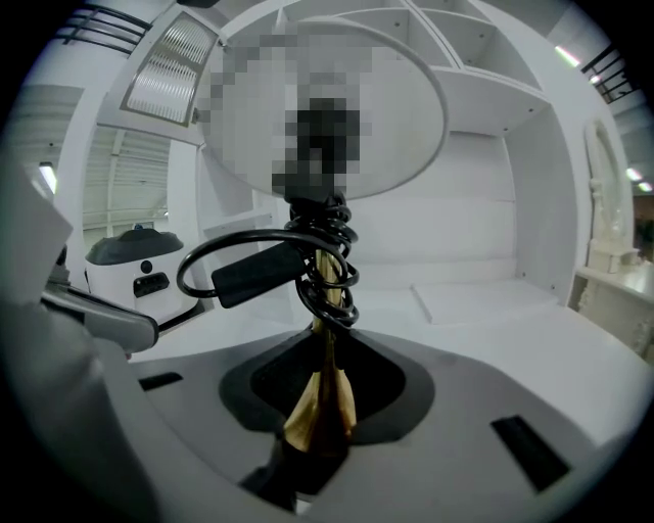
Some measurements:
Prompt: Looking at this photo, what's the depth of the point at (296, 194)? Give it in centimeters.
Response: That's 9.3 cm.

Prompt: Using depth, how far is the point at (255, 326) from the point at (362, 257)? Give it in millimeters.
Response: Around 365 mm, point to point.

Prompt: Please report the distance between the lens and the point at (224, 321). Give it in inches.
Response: I'd estimate 13.0 in.

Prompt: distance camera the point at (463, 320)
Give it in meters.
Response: About 0.246 m.

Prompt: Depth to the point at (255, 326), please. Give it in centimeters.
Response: Its depth is about 31.1 cm.

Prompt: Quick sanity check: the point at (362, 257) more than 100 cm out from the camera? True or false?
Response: false

